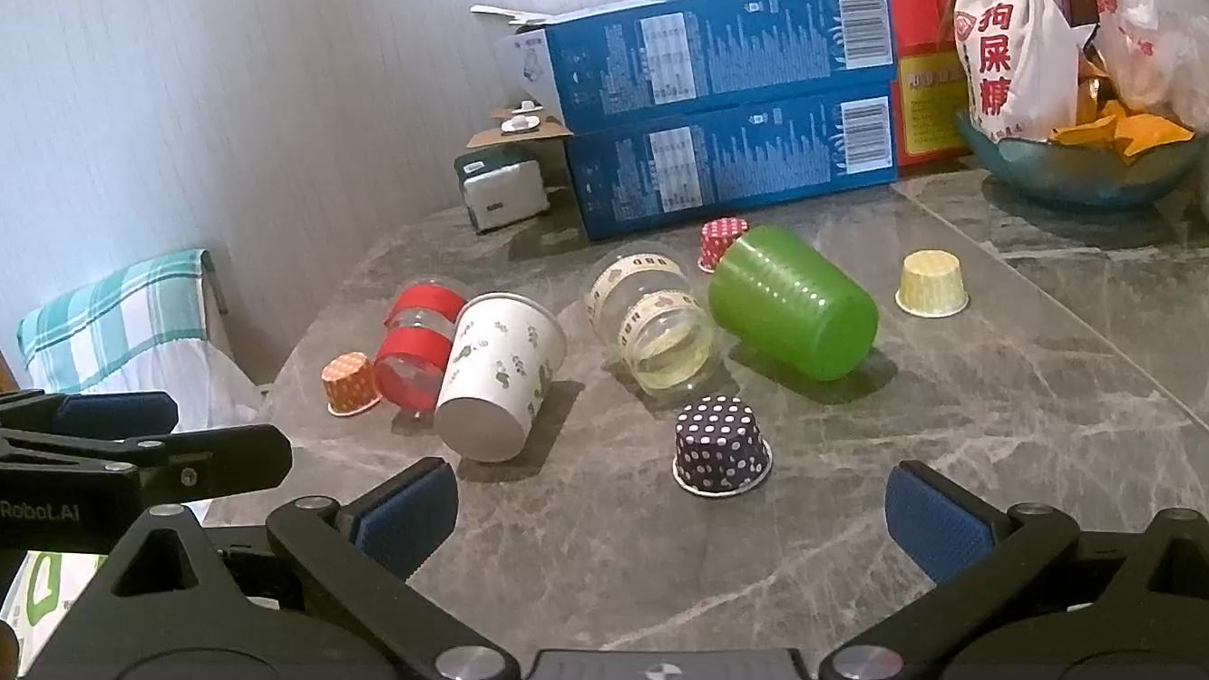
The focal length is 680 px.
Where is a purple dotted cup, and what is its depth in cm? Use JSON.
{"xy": [723, 444], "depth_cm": 30.6}
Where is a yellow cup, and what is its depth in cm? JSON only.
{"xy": [931, 286], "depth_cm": 40.9}
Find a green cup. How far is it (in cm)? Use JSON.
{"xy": [795, 304], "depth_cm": 36.0}
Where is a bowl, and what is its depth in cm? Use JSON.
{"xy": [1081, 168], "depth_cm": 43.9}
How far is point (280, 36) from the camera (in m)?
0.713
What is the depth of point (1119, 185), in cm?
43.7
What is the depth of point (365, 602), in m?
0.064
